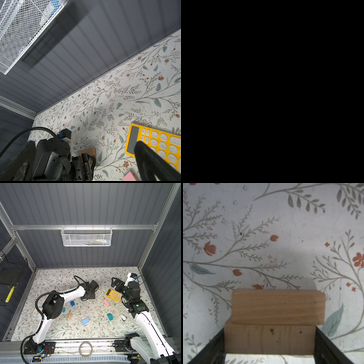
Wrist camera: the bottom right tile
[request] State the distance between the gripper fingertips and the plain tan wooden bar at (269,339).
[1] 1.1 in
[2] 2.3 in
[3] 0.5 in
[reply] 3
